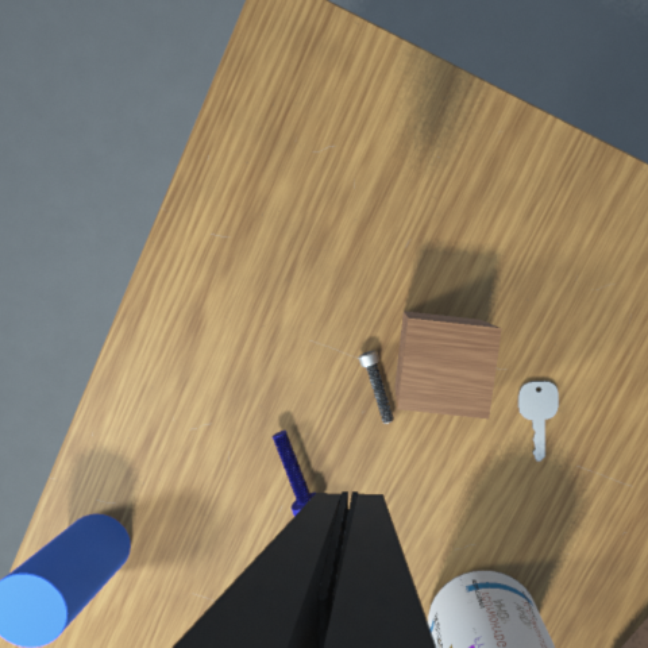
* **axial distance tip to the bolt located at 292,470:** 14.6 cm
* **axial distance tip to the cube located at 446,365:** 11.0 cm
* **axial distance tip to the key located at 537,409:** 15.8 cm
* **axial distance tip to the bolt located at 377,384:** 15.0 cm
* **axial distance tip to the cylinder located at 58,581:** 10.4 cm
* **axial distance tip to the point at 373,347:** 15.9 cm
